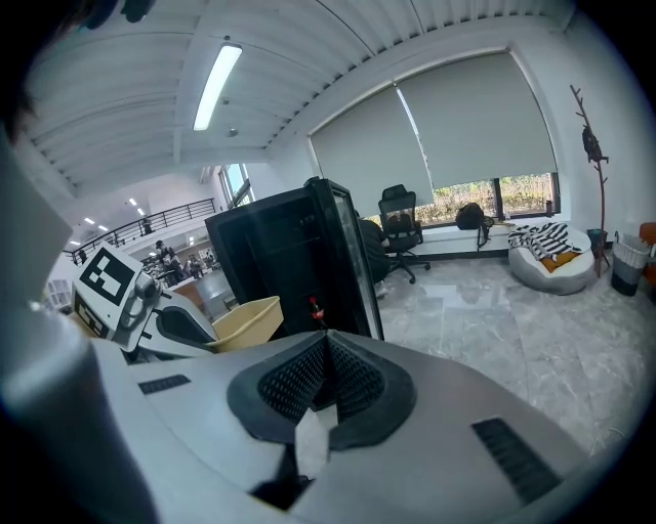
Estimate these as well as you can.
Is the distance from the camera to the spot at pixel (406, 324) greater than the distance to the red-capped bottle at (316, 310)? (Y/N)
Y
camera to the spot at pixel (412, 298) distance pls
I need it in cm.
131.4 cm
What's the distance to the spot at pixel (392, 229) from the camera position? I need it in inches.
75.5 in
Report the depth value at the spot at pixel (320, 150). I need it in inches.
93.4 in
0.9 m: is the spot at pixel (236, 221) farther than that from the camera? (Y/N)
N
